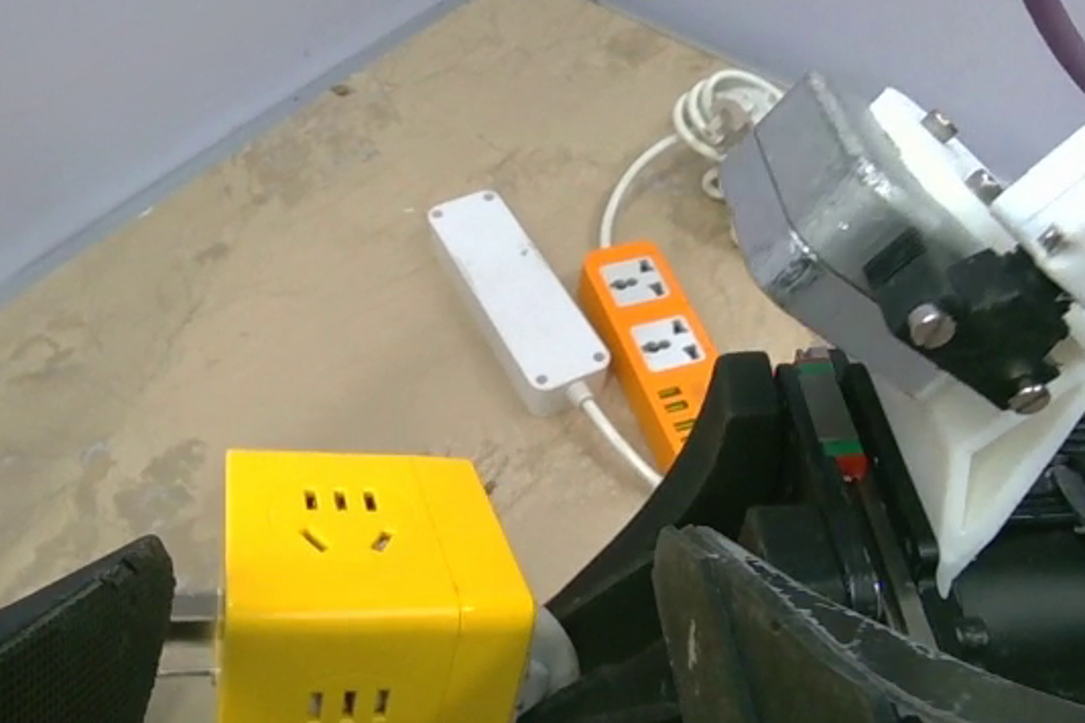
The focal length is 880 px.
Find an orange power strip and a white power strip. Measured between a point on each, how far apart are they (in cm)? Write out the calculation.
Orange power strip: pixel (636, 309), depth ≈ 51.0 cm
White power strip: pixel (553, 356), depth ≈ 49.1 cm
Difference across the image ≈ 5.8 cm
Depth difference = 51.0 - 49.1 = 1.9 cm
Distance = √(difference across the image² + depth difference²) = √(5.8² + 1.9²) = 6.1 cm
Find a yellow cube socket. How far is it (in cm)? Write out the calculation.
Pixel: (374, 636)
Opposite edges: (220, 638), (527, 650)
Apparent size = √((527 - 220)² + (650 - 638)²) = 307 px
True size ≈ 5.8 cm
Depth = focal length · true size / apparent size = 880 · 5.8 / 307 = 16.6 cm
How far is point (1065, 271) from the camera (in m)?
0.11
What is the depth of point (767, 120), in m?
0.15
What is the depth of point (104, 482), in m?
0.49
